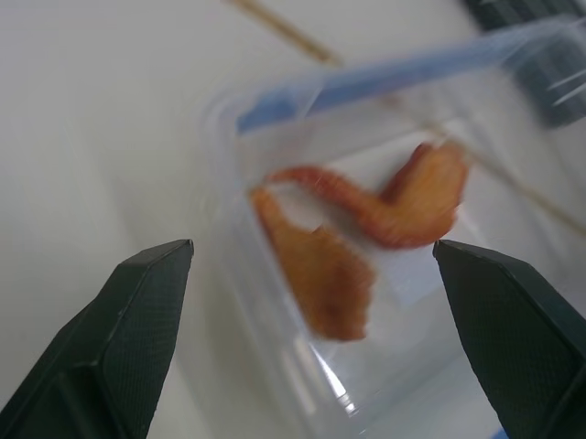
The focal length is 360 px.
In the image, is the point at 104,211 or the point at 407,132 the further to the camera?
the point at 407,132

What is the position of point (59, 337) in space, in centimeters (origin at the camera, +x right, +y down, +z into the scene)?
(-4.0, 2.0, 6.1)

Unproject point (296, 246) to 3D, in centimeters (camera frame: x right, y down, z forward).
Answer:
(0.1, 0.9, 13.3)

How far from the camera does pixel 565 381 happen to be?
5.8cm

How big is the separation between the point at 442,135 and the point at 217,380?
16.1 centimetres

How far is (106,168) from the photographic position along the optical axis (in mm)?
131

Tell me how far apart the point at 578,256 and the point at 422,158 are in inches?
4.36

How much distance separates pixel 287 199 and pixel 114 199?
65mm

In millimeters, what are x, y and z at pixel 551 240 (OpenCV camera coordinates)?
(141, 11, 194)

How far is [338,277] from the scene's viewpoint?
133mm

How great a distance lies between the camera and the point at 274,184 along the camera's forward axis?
149 mm

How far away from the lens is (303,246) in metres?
0.133

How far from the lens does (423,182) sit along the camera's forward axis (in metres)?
0.160

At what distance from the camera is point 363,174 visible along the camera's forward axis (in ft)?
0.542

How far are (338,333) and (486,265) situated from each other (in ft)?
0.212

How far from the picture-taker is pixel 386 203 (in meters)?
0.155

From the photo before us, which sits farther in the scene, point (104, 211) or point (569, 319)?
point (104, 211)

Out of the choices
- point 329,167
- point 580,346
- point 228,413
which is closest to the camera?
point 580,346

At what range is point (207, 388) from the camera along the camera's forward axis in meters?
0.115

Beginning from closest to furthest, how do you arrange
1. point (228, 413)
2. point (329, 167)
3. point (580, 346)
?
point (580, 346) → point (228, 413) → point (329, 167)

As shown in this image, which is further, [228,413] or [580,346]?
[228,413]

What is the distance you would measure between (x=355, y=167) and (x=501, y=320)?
105 mm
